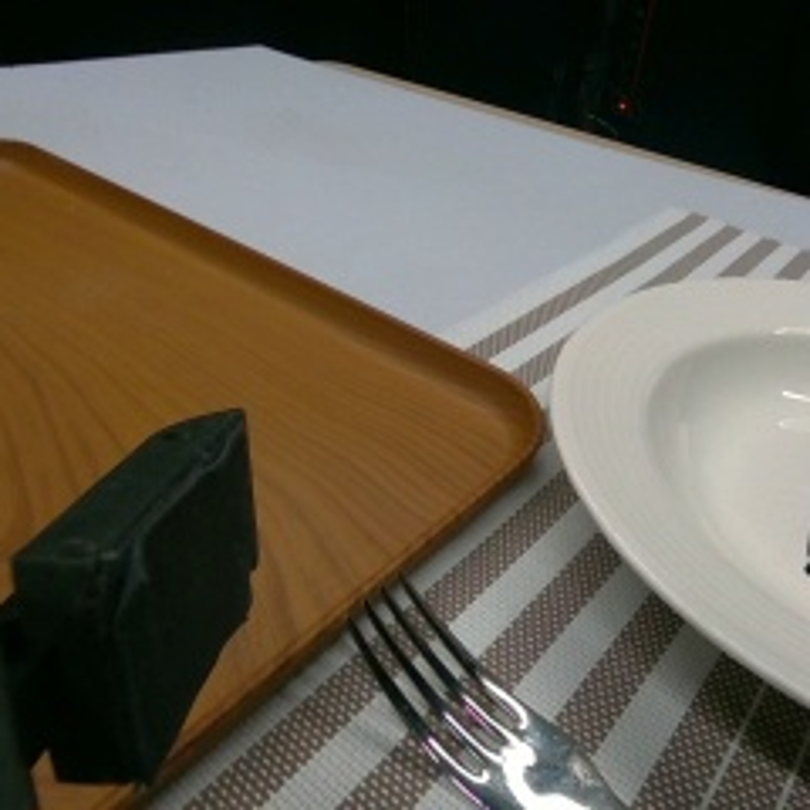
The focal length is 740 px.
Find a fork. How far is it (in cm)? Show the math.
Location: (511, 757)
Edge pixels: (436, 763), (506, 690)
Size in pixels = √((506 - 436)² + (763 - 690)²) = 101 px
Real size ≈ 2.2 cm
Distance from the camera = focal length · real size / size in pixels = 740 · 2.2 / 101 = 16.1 cm
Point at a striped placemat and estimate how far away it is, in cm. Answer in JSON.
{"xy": [696, 737], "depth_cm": 16.2}
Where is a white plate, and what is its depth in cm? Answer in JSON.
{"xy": [707, 372], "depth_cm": 25.2}
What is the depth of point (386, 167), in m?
0.471
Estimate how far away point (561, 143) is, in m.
0.548
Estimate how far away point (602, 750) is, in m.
0.158
